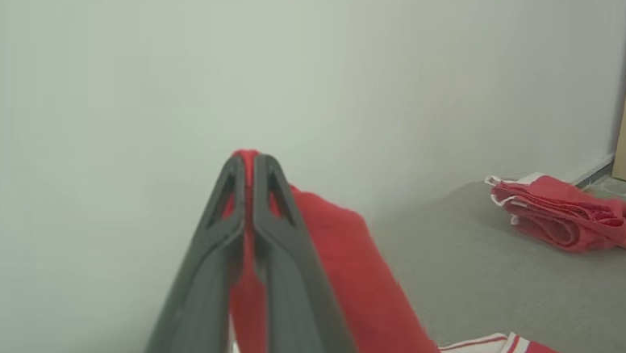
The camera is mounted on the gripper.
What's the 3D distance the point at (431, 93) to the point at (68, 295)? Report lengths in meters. 0.725 metres
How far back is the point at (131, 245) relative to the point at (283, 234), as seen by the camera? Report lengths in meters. 0.442 metres
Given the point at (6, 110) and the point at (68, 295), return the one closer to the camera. The point at (6, 110)
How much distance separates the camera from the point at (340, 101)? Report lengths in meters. 0.682 metres
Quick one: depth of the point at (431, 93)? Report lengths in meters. 0.808 metres
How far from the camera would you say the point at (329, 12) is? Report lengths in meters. 0.622 metres
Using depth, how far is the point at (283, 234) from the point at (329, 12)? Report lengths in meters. 0.609 metres
